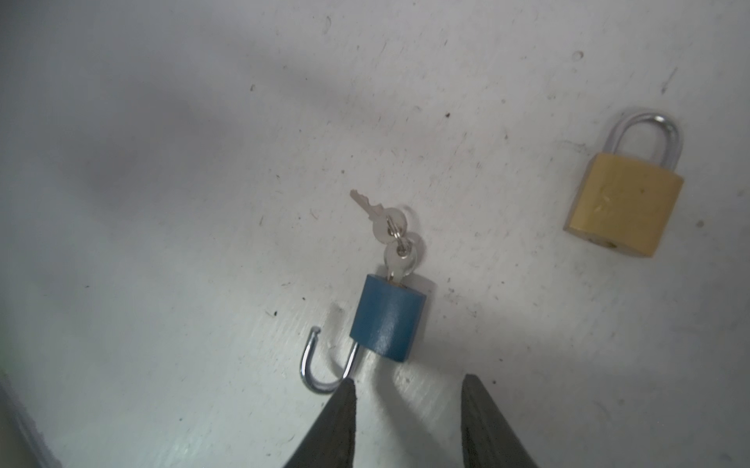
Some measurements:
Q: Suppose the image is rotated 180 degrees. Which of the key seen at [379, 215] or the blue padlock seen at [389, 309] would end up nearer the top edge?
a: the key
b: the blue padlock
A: b: the blue padlock
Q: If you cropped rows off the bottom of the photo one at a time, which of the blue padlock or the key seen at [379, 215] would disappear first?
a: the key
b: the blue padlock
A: b: the blue padlock
